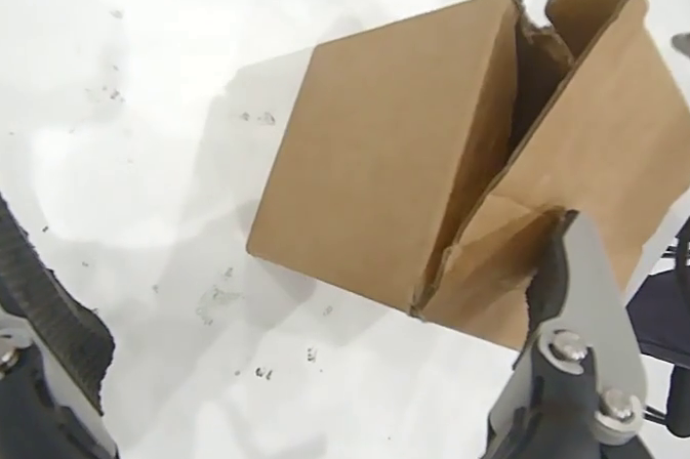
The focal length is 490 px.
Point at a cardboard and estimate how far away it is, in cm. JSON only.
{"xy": [439, 139], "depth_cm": 11.2}
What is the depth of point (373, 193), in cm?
12.5
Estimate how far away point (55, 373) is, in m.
0.07
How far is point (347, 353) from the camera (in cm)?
19.9
